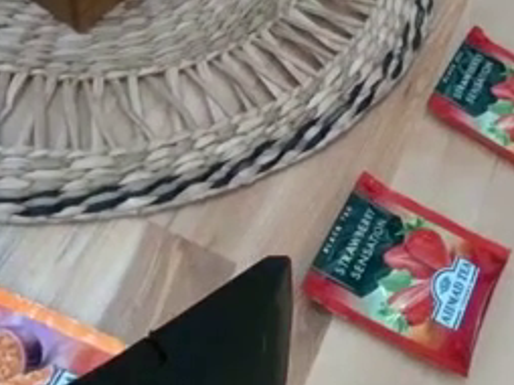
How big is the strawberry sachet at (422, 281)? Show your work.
Real size ≈ 7.4 cm
Edge pixels: (331, 233), (484, 315)
Size in pixels = sqrt((484 - 331)^2 + (315 - 233)^2) = 174 px
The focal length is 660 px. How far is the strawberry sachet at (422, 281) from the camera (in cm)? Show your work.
Distance = focal length * real size / size in pixels = 660 * 7.4 / 174 = 28.1 cm
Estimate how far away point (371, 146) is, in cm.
30.9
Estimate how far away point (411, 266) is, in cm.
28.1
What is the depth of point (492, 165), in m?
0.32
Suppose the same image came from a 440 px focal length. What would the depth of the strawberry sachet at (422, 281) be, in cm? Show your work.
Distance = focal length * real size / size in pixels = 440 * 7.4 / 174 = 18.7 cm
